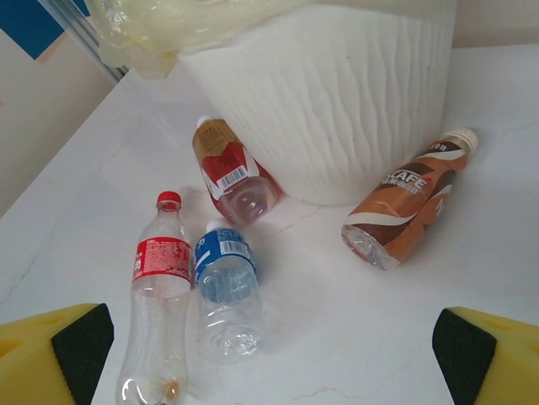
1. If I nudge the blue-labelled bottle near x=231, y=326 closer to the brown bottle near x=382, y=231, which way does it travel in the photo, left or right?
right
2. In standard image coordinates, where y grows downward, which of the brown bottle near x=382, y=231 or the blue-labelled bottle near x=231, y=326 has the larger y value?
the blue-labelled bottle
3. In the picture, if the brown bottle near x=382, y=231 slid a little to the right, would the sideways gap between the brown bottle near x=382, y=231 and the blue-labelled bottle near x=231, y=326 widen?
yes
4. Which is safer from a crop that removes the top part of the photo, the brown bottle near x=382, y=231 or the blue-labelled bottle near x=231, y=326?
the blue-labelled bottle
